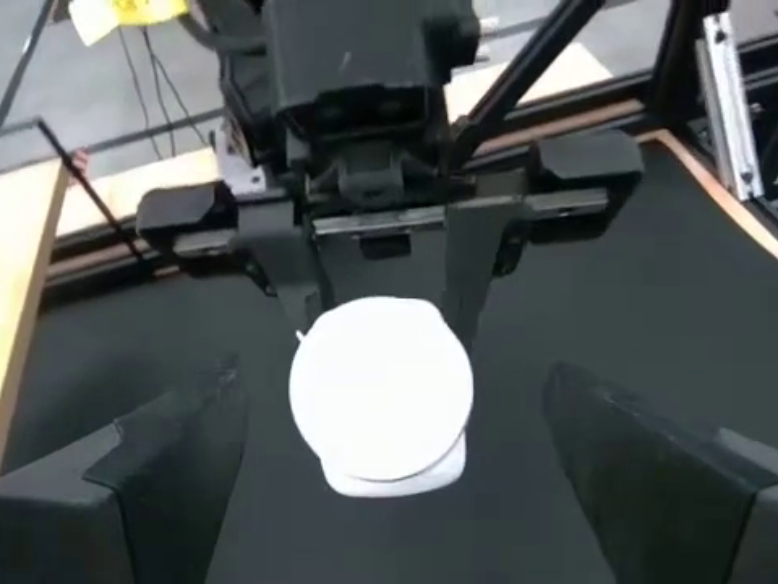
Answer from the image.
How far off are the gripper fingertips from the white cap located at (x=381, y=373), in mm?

4

